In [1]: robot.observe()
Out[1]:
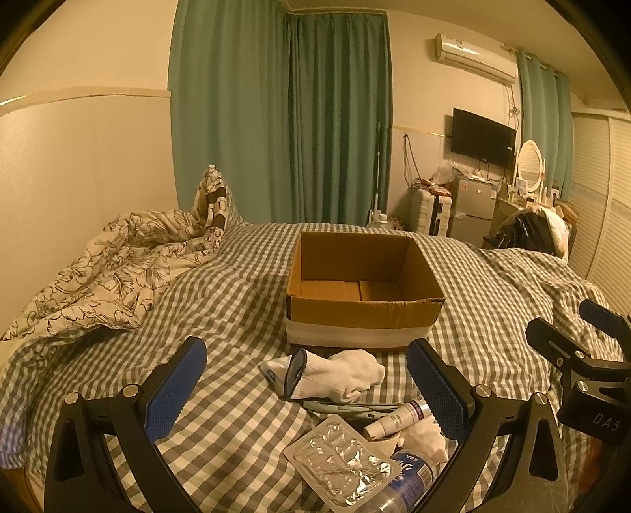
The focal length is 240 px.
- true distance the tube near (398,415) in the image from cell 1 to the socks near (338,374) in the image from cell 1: 0.086 meters
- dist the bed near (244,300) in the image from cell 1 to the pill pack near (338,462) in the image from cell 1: 0.323 meters
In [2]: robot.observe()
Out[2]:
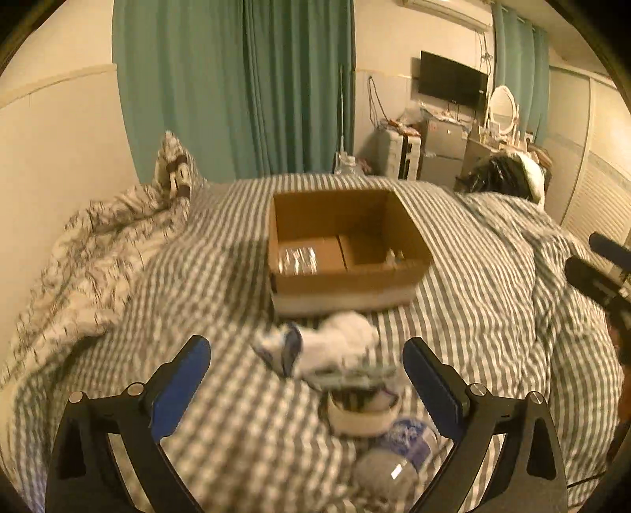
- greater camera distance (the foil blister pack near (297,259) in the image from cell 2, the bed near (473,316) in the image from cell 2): the foil blister pack
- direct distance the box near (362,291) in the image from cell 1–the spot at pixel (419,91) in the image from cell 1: 2.214 meters
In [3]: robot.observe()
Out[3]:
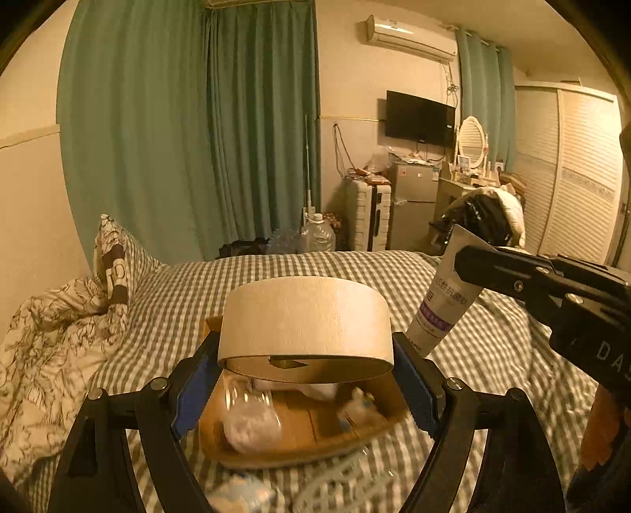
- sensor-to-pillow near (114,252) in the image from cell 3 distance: 0.382 meters
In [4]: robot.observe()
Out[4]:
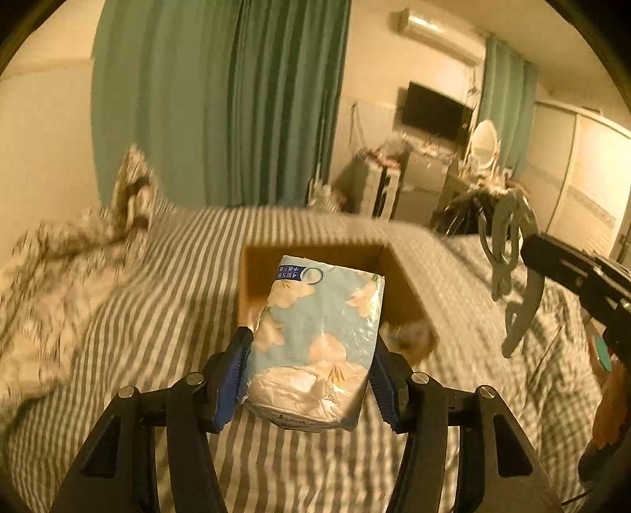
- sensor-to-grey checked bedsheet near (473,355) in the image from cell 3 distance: 0.338 meters
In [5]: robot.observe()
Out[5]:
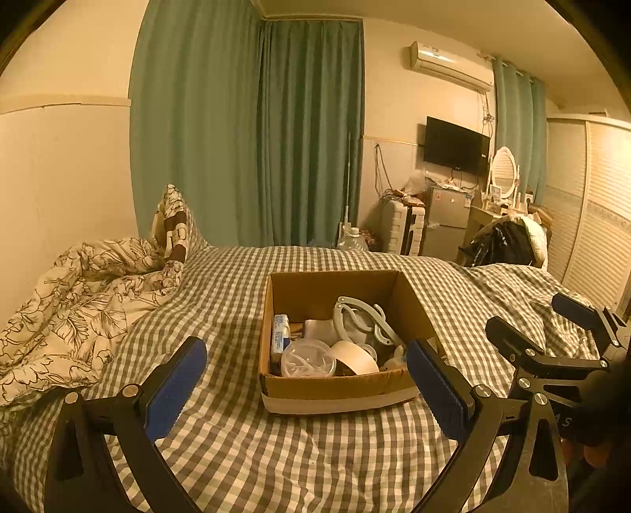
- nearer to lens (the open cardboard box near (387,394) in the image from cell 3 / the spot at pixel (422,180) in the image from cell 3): the open cardboard box near (387,394) in the image from cell 3
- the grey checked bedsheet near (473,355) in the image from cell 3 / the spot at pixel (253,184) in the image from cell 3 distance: 2.095 meters
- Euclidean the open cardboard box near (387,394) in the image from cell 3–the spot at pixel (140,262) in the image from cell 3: 0.625 meters
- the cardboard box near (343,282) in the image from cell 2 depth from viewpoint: 0.291 meters
